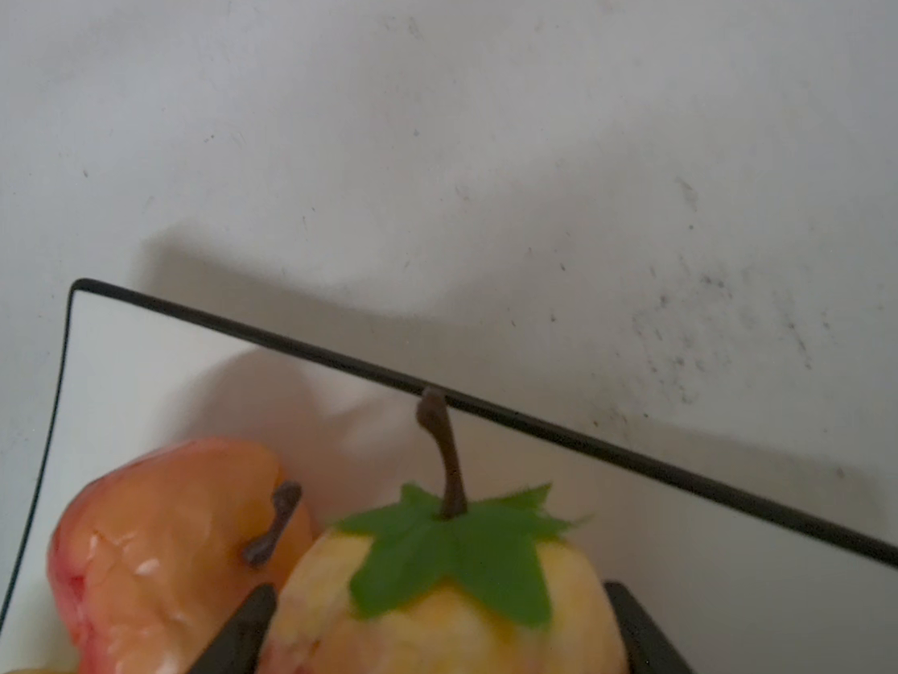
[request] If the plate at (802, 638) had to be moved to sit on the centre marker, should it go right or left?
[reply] left
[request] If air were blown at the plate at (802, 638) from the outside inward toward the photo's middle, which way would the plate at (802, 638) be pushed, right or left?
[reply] left
